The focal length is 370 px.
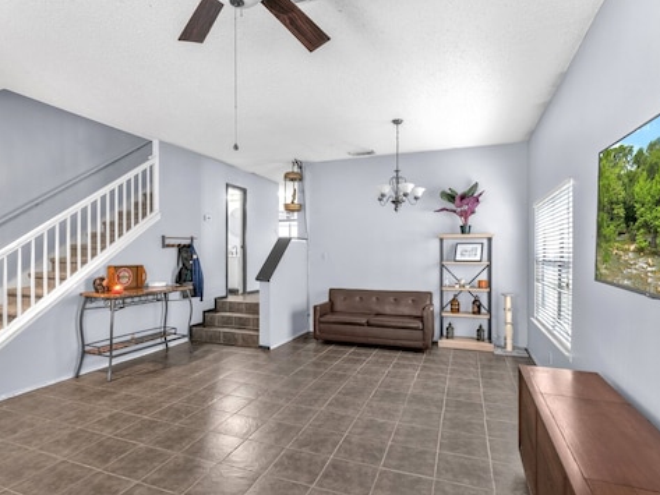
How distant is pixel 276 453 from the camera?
260 centimetres

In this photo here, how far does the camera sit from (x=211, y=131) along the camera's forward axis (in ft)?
16.9

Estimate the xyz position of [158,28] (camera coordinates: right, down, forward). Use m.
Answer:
(-1.28, -1.62, 2.79)

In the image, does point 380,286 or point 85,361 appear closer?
point 85,361

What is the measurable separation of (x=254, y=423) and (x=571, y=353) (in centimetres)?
268

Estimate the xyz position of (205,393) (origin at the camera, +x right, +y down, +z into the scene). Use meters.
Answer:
(-1.27, 1.49, 3.70)

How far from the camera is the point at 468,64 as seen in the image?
10.9 ft

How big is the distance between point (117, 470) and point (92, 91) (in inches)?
140

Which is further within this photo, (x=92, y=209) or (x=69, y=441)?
(x=92, y=209)

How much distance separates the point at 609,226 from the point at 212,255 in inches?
230

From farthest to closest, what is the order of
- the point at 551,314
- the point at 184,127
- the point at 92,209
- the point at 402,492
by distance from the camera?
1. the point at 92,209
2. the point at 184,127
3. the point at 551,314
4. the point at 402,492

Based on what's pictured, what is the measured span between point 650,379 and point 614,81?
1684 mm

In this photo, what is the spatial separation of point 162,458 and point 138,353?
9.54 feet

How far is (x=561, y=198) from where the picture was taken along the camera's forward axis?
3.45 meters

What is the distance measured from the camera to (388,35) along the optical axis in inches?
114

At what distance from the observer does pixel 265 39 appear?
2935mm

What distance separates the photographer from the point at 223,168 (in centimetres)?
703

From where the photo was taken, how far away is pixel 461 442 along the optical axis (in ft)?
9.07

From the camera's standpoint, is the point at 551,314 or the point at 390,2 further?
the point at 551,314

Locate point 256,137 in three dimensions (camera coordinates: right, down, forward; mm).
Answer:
(-1071, -1579, 5393)

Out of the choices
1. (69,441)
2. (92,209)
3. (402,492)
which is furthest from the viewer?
(92,209)

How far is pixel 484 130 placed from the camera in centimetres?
506

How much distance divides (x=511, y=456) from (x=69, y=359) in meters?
4.55
